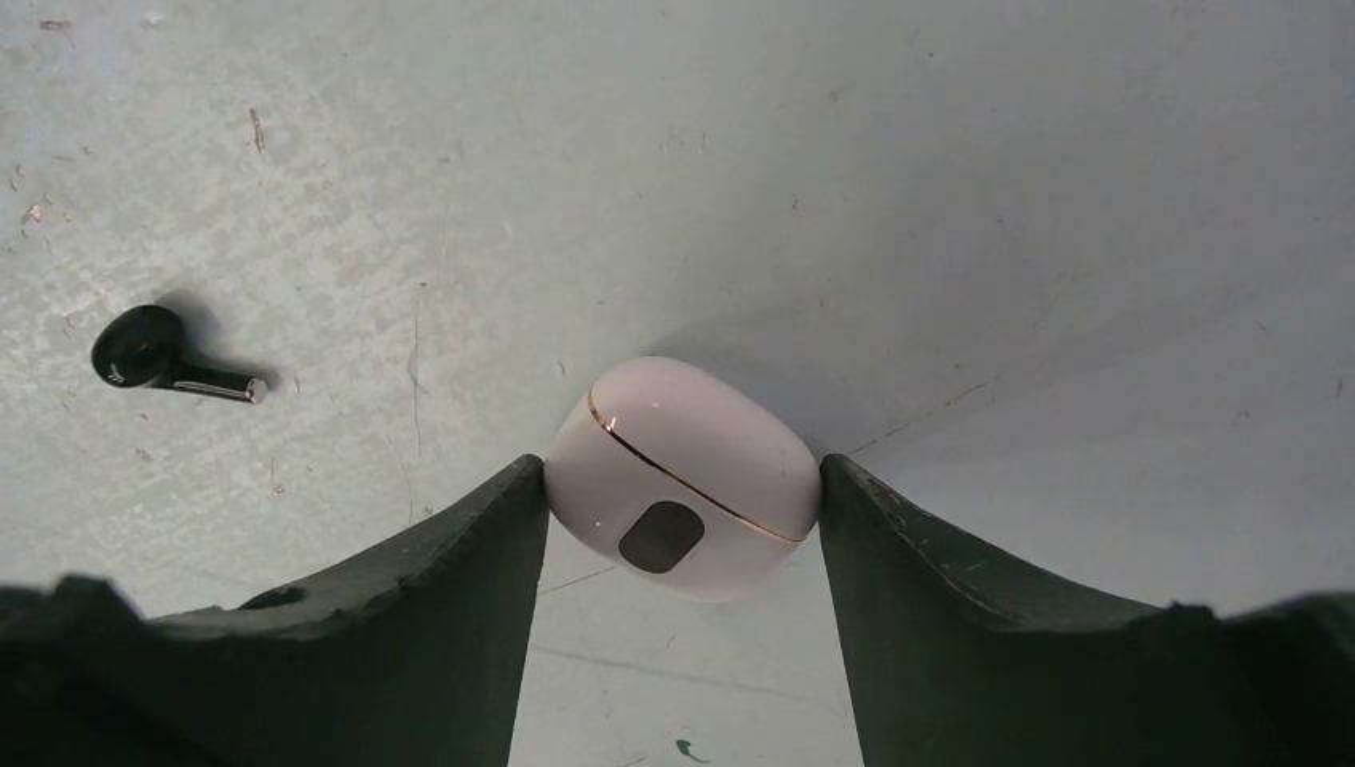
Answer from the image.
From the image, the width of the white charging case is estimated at 5.1 cm.
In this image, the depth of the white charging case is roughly 12.9 cm.
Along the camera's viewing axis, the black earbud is 14.2 cm out.
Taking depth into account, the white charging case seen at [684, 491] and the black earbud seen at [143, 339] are 11.7 cm apart.
